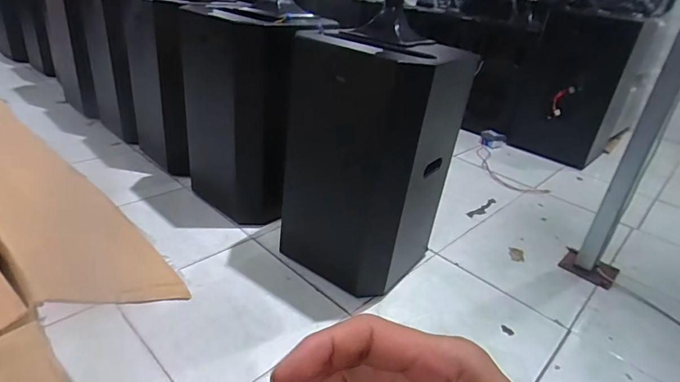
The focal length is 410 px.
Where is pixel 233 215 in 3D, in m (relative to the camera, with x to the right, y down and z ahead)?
(-0.323, 0.075, 1.259)

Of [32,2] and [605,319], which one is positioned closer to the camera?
[605,319]

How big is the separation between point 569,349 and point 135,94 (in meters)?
1.57

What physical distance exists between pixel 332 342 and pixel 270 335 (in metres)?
0.81

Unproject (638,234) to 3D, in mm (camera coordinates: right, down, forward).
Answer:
(1219, 178, 1691)

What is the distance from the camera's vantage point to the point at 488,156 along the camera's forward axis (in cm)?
195.9

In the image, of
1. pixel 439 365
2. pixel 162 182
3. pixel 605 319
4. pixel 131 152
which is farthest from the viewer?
pixel 131 152

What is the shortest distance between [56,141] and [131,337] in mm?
1149

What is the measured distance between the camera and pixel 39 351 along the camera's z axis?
379mm

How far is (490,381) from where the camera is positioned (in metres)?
0.16

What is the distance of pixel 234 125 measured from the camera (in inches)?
44.42

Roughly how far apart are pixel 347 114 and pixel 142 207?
79.8cm

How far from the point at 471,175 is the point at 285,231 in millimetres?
994

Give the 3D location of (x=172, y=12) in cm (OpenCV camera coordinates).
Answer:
(-46.3, -49.2, 114.2)

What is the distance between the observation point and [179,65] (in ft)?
3.97

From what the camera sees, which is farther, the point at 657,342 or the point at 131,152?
the point at 131,152

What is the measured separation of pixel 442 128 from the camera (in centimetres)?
101.8

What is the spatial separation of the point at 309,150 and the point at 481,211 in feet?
2.79

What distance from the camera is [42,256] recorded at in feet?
1.54

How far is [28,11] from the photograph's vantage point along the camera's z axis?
7.366ft

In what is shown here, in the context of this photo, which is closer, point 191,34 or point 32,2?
point 191,34

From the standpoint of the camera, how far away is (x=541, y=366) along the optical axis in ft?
3.08

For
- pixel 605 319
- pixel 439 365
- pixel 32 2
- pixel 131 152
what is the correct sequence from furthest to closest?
pixel 32 2, pixel 131 152, pixel 605 319, pixel 439 365
